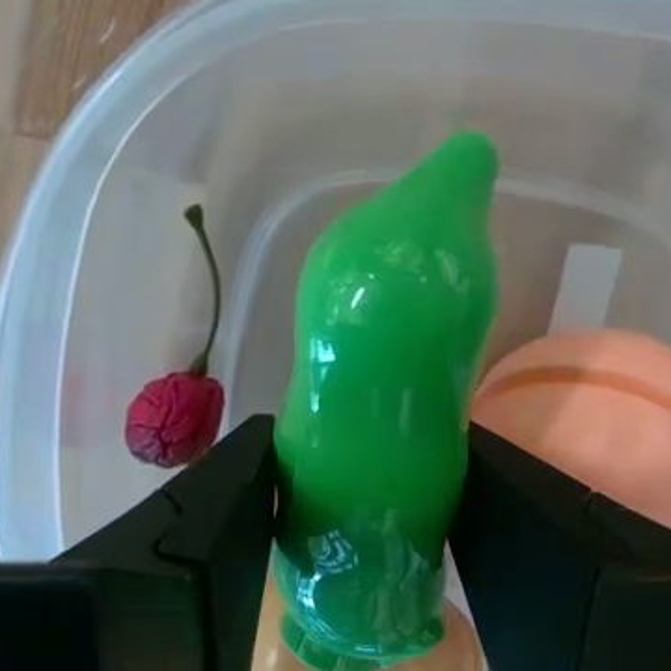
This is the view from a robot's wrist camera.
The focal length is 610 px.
1. If I put my fingers on the left side of the peach-coloured ball, from the camera's view, are they between the peach-coloured ball and the green pepper at (392, 355)?
yes
2. If the gripper sweeps from the far right of the camera view to the far left, does it pass the peach-coloured ball before or after passing its current position?
before
